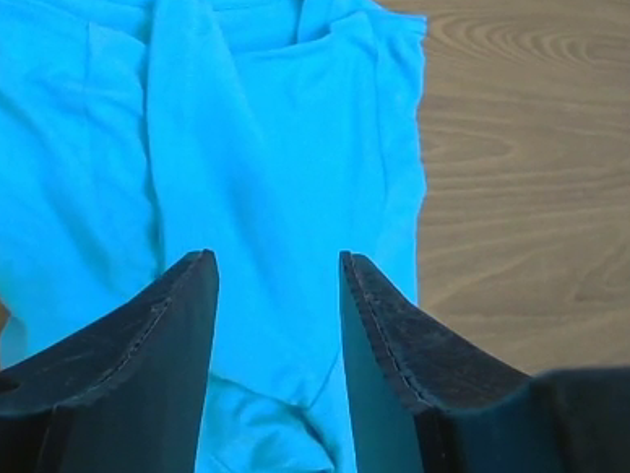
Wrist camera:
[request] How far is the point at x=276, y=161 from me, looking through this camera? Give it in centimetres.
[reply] 30
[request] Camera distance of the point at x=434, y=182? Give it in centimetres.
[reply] 38
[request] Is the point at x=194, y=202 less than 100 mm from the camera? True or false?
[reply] False.
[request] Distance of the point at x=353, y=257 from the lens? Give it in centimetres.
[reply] 14
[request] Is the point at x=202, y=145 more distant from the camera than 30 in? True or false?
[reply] False.
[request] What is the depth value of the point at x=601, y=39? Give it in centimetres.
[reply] 49
